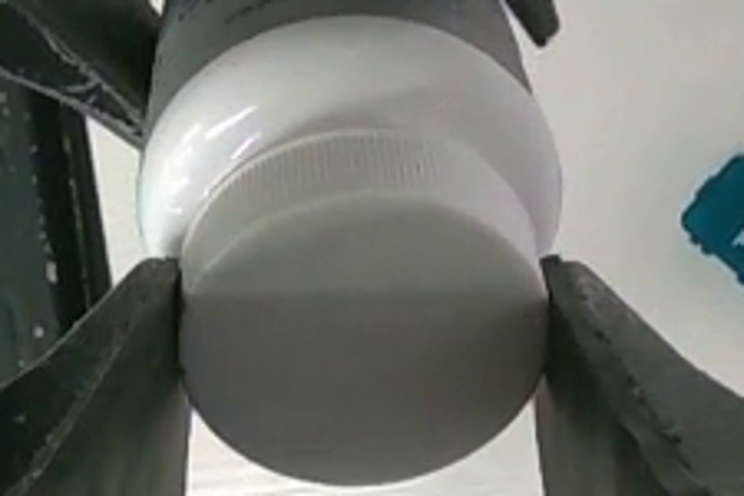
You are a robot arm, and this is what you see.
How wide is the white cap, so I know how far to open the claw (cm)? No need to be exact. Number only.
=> 4
